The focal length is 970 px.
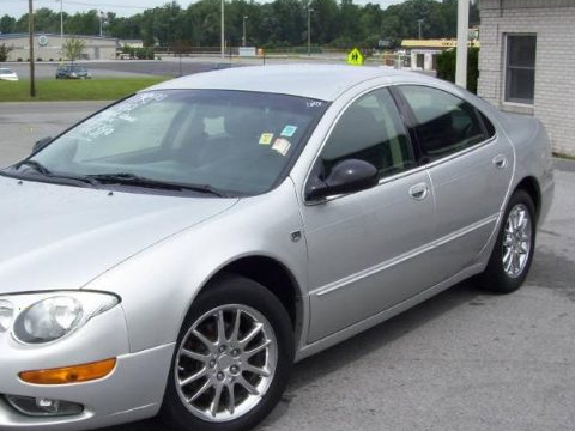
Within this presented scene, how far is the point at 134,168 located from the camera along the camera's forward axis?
5083mm

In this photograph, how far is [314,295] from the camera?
476cm

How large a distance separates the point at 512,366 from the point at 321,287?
131 cm

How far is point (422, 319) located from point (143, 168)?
7.31 feet

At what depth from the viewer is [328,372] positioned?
525 cm

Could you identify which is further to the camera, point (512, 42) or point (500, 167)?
point (512, 42)

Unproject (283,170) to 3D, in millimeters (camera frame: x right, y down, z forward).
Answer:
(-21, -222, 4832)

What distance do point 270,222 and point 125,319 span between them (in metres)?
0.98

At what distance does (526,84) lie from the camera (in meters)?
17.6

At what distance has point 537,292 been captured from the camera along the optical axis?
7.02 meters

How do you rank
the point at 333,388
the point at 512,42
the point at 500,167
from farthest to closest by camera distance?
the point at 512,42, the point at 500,167, the point at 333,388

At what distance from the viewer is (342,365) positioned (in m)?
5.36

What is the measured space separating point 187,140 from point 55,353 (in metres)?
1.88

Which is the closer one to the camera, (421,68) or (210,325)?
(210,325)

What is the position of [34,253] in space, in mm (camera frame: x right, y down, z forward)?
(-1052, 157, 4003)

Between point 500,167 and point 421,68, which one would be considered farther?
point 421,68

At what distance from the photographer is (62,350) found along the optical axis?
369 centimetres

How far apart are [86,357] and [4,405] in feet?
1.25

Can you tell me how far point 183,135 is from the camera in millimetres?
5335

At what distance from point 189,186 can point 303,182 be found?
0.56m

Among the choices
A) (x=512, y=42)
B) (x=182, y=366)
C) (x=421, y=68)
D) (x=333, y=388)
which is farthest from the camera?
(x=421, y=68)

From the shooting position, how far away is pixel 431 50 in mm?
72985

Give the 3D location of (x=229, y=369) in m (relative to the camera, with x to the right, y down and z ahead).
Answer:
(-0.26, 0.69, 4.32)
